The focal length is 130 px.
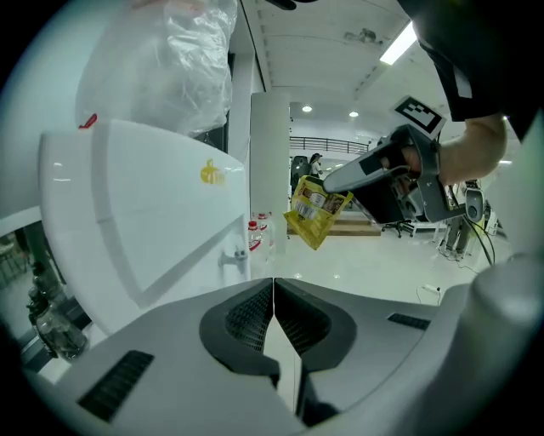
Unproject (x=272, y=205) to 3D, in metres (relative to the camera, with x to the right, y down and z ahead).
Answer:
(0.004, -0.131, 1.395)

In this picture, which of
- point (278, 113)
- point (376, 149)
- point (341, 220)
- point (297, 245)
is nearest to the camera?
point (376, 149)

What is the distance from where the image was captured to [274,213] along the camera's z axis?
141.3cm

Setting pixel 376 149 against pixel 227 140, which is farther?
pixel 227 140

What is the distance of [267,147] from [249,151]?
19.6cm

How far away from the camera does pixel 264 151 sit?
1.272 m

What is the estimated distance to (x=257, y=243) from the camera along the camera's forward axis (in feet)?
2.380

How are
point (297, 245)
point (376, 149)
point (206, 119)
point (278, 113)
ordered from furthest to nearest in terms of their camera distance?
point (297, 245) → point (278, 113) → point (206, 119) → point (376, 149)

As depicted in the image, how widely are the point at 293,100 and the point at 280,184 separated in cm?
254.0

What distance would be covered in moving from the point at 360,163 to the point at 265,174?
1.276 meters

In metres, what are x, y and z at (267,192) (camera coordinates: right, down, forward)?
(-0.051, -0.277, 1.367)

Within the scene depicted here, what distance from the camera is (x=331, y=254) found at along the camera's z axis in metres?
1.562

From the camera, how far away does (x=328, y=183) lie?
0.518ft

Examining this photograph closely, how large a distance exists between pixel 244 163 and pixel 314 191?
1.310 meters

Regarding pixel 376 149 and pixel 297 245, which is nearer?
pixel 376 149

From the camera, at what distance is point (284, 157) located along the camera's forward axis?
1.278 metres

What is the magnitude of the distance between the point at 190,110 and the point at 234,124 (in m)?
1.432

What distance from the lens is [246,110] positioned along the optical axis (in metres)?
1.164

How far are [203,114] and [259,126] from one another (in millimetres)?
1353

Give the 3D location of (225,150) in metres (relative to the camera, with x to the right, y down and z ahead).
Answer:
(-0.507, -0.737, 1.267)

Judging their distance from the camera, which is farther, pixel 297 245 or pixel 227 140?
pixel 297 245

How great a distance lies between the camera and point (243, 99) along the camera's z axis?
1130mm

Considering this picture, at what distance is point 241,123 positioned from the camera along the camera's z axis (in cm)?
120.2
